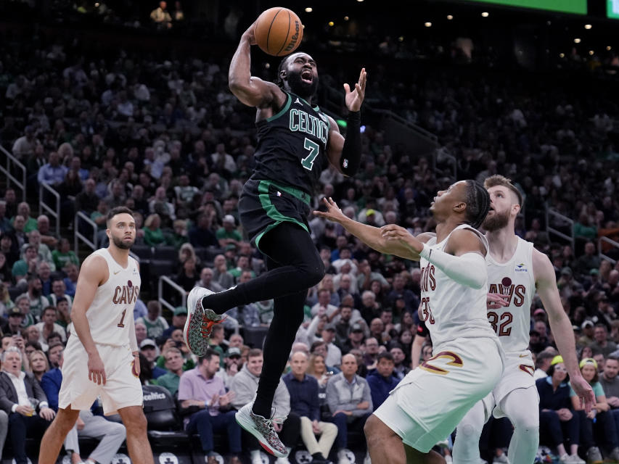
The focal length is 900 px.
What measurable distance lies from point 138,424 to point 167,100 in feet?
51.3

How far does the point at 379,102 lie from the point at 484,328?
68.6 ft

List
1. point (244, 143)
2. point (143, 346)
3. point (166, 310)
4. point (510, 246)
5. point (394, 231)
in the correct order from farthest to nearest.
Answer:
point (244, 143) → point (166, 310) → point (143, 346) → point (510, 246) → point (394, 231)

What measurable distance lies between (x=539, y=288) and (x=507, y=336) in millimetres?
461

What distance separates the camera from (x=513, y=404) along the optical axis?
6698 mm

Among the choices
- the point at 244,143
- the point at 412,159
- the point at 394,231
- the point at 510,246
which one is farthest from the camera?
the point at 412,159

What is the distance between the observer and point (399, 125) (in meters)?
25.6

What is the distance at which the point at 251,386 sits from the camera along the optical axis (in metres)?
12.0

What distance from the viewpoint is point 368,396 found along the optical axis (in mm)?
12845

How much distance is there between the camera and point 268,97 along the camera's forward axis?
635cm

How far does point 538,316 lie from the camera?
1671 centimetres

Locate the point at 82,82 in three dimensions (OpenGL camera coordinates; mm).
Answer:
(-5284, 3486, -20911)

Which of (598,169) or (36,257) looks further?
(598,169)

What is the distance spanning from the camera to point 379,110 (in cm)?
2575

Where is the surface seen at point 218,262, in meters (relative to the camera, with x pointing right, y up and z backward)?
(-1.54, -0.52, -15.25)

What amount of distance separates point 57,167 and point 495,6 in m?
10.6

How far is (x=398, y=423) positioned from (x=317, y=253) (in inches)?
58.1

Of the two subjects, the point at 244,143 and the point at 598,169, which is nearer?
the point at 244,143

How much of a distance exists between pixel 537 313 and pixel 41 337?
354 inches

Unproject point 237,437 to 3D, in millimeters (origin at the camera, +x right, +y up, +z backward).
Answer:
(-934, -2674, -11686)

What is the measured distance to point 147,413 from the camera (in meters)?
11.6

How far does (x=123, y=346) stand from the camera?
789 centimetres

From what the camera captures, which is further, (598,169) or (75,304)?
(598,169)
